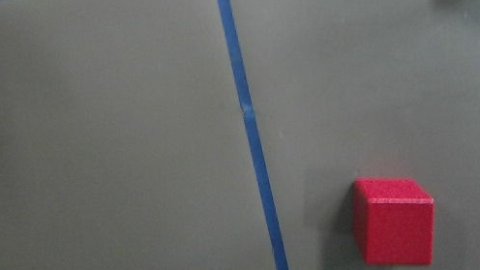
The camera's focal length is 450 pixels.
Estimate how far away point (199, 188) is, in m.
0.367
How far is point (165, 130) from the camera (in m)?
0.364
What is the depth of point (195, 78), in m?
0.362
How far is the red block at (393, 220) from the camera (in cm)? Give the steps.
Real size ≈ 6.5 cm
Opposite edges: (393, 179), (393, 264)
Size in pixels = 264 - 179 = 85 px
Distance from the camera = focal length * real size / size in pixels = 450 * 6.5 / 85 = 34.4 cm
